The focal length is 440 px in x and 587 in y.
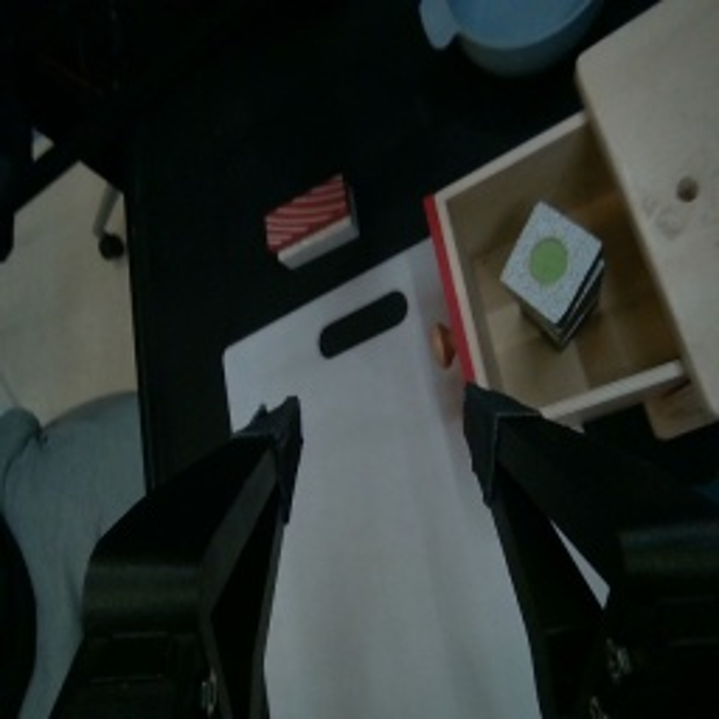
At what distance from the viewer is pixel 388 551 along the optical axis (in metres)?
0.33

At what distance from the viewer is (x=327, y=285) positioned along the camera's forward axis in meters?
0.37

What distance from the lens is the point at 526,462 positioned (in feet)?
0.34

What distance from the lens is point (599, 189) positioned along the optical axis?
28.8cm

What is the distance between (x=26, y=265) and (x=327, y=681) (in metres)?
1.73

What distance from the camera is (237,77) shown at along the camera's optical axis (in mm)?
429

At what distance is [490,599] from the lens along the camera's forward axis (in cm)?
30.4

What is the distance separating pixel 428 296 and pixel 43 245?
167.5 cm

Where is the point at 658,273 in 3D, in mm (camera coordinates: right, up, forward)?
(136, 30, 200)

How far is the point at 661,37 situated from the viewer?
0.21m

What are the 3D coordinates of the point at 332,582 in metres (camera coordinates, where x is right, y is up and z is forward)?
(-0.023, -0.132, 0.347)

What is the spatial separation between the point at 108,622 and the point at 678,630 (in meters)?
0.09

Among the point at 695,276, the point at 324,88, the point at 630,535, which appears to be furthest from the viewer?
the point at 324,88

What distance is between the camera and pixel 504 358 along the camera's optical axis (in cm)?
31.3

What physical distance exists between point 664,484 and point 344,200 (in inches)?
11.84

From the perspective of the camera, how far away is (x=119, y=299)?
4.411ft

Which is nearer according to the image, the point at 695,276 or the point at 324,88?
the point at 695,276

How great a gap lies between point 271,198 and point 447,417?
0.718 ft

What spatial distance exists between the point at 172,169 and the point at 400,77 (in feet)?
0.81

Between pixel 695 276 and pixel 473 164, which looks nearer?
pixel 695 276

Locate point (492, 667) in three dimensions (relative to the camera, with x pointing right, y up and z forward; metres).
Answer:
(0.090, -0.158, 0.299)

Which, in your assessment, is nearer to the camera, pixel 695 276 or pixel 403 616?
pixel 695 276

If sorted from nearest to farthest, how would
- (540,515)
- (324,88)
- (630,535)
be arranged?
(630,535) → (540,515) → (324,88)
